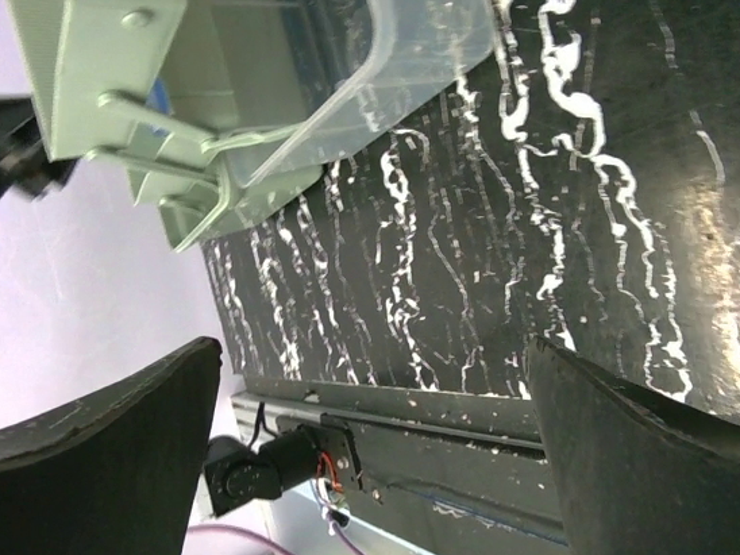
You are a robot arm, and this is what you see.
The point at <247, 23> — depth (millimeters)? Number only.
450
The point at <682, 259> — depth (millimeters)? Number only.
258
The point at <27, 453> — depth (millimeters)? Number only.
73
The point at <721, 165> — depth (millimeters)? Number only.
235
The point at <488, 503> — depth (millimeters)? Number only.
418
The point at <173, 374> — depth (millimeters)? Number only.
115
